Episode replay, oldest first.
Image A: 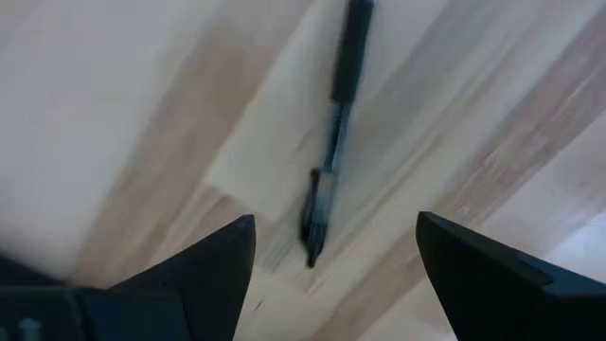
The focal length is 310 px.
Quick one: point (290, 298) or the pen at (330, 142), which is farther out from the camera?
Point (290, 298)

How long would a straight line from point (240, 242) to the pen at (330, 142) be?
7.4 centimeters

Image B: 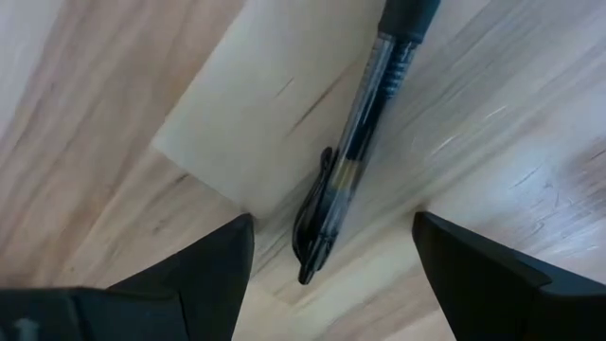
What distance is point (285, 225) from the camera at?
10.3 centimeters

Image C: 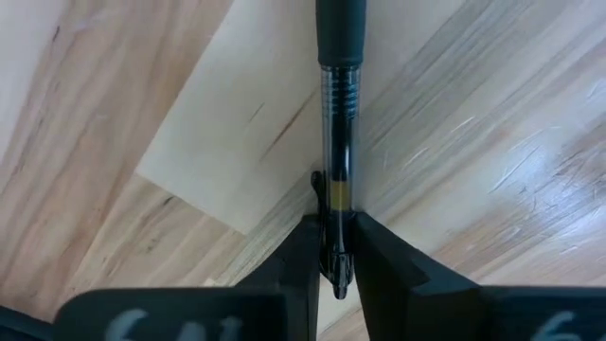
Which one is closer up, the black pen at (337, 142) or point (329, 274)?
The black pen at (337, 142)

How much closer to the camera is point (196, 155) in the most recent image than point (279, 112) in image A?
5.2 centimeters

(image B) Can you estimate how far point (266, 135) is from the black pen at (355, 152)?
2.5 centimeters

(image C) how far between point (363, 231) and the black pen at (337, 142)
2.8 centimeters

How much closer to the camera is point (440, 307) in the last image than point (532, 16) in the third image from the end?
7.7 centimeters

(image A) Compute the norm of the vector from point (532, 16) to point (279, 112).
11.2 centimeters

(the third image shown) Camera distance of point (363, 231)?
8.9 centimeters

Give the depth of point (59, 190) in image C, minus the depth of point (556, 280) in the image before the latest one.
3.7 centimeters

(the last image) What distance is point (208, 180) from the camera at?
9.3 centimeters

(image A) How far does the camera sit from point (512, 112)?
13.9 centimeters

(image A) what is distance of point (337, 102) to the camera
13.8 centimeters

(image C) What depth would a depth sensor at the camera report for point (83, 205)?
9.9 centimeters

